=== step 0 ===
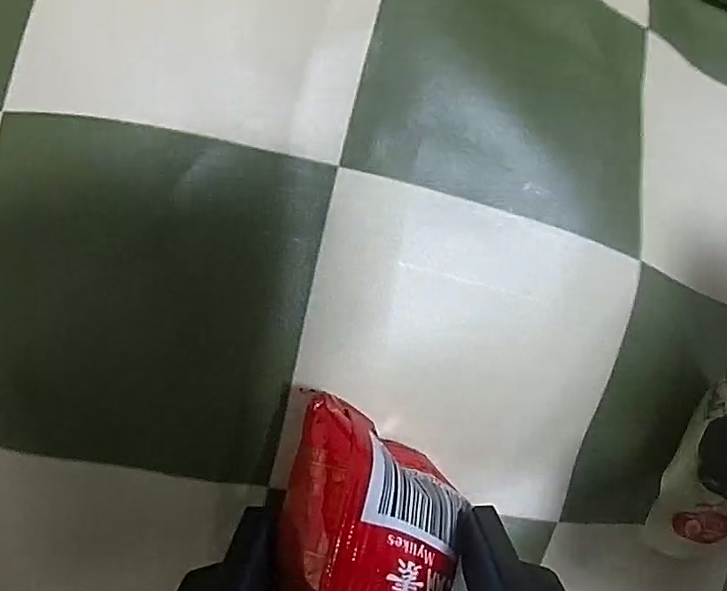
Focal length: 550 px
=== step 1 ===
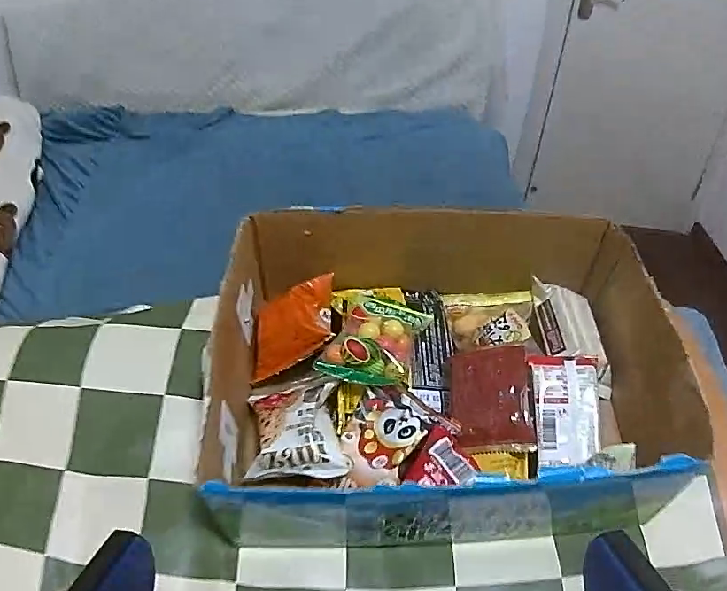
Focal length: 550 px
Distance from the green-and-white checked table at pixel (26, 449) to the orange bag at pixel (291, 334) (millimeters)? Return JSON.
{"estimate_mm": 248}

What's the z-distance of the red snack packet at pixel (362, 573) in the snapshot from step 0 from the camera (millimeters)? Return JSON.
{"estimate_mm": 89}

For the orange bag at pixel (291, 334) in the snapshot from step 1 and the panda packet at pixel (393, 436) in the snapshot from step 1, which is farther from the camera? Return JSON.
{"estimate": "orange bag"}

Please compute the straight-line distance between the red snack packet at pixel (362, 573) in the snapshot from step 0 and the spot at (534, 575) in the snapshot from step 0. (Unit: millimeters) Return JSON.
{"estimate_mm": 31}

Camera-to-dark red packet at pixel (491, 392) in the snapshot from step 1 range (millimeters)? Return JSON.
{"estimate_mm": 394}

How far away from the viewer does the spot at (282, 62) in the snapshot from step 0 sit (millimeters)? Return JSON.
{"estimate_mm": 112}

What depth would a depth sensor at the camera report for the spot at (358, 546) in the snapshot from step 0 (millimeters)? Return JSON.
{"estimate_mm": 91}

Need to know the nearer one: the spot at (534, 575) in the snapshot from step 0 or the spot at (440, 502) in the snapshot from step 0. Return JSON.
{"estimate": "spot at (534, 575) in the snapshot from step 0"}

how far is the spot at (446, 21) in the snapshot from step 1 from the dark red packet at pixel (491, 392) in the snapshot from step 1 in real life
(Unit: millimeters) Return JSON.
{"estimate_mm": 1382}

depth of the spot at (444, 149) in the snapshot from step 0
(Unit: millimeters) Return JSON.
{"estimate_mm": 119}

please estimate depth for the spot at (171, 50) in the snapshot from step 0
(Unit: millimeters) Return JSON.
{"estimate_mm": 106}

